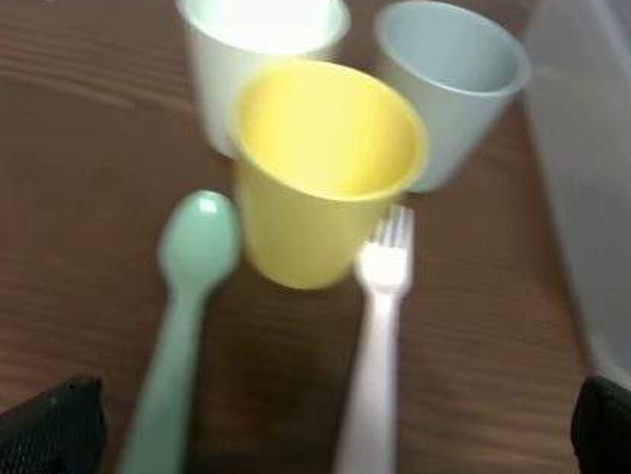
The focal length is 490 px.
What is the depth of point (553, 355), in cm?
24.4
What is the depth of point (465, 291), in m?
0.257
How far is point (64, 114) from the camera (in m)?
0.278
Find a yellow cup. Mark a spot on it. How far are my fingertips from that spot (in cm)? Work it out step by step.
Where the fingertips would meet: pixel (326, 403), depth ~ 9.5 cm
Yellow cup: pixel (330, 135), depth ~ 23.4 cm
Ahead = object depth - fingertip depth = 23.4 - 9.5 = 13.9 cm
Right of the fingertips ~ 0.1 cm
Down from the fingertips ~ -7.8 cm
Total distance = sqrt(ahead**2 + right**2 + down**2) = sqrt(13.9**2 + 0.1**2 + (-7.8)**2) = 15.9 cm
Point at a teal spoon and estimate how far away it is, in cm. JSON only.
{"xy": [198, 250], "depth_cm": 23.3}
